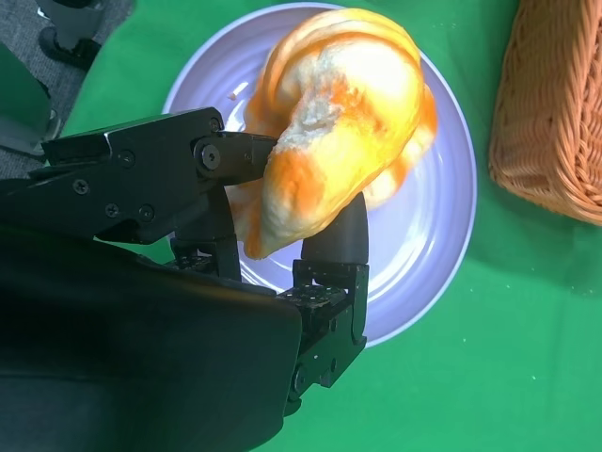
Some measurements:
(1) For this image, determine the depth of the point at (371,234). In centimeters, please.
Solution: 23.8cm
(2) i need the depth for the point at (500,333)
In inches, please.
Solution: 11.1in
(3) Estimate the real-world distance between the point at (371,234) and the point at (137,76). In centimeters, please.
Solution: 16.5cm
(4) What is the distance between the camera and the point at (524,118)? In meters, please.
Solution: 0.240m
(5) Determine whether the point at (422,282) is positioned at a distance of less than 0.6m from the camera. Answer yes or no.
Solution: yes
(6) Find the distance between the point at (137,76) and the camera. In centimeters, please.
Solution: 19.9cm
